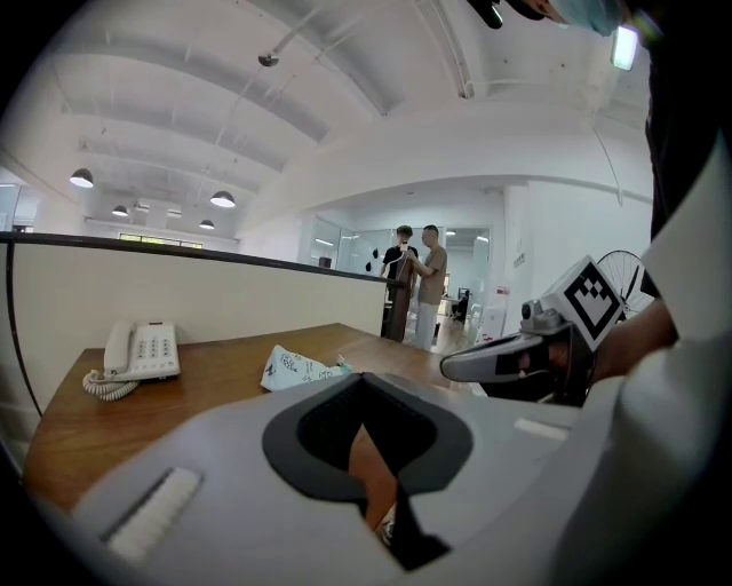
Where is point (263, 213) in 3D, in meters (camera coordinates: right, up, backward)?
(-2.657, 2.059, -4.018)

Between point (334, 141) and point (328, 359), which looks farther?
point (334, 141)

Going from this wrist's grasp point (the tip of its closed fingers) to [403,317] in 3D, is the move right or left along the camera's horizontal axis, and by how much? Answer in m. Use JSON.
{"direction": "right", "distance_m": 0.425}

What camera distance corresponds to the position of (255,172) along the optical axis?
11.164ft

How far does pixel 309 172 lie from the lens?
303.2cm

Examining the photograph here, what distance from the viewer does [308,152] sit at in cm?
312.0

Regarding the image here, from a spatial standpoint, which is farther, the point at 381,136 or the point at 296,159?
the point at 296,159

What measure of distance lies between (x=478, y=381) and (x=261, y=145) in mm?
4695

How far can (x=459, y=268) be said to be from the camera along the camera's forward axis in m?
3.917

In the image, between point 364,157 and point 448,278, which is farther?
point 448,278

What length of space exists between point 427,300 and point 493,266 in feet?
6.769

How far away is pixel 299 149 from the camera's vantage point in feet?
10.022

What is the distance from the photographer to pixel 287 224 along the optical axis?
3.531 m

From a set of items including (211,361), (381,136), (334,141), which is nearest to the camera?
(211,361)

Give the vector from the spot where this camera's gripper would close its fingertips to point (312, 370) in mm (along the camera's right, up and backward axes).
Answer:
(-123, -129, -256)

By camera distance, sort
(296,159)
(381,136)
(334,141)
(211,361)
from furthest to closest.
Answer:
(296,159) > (334,141) > (381,136) > (211,361)

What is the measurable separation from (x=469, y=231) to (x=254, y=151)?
5105 millimetres

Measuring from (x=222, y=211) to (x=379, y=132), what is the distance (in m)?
4.660

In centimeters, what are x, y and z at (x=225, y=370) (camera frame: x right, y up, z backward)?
(-32.3, -18.9, -32.2)

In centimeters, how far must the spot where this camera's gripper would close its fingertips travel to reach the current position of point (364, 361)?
42.9

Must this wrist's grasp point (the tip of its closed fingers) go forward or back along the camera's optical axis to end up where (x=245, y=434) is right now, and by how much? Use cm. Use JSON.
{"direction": "back", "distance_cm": 6.9}

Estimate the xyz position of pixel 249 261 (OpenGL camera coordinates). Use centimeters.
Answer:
(-38.0, 9.7, -51.6)

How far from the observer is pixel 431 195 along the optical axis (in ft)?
11.159

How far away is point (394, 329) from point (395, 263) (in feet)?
2.557

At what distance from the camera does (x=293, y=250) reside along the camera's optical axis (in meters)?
3.502

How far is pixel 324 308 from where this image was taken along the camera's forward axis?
0.827 meters

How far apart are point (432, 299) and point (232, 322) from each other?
171.6 centimetres
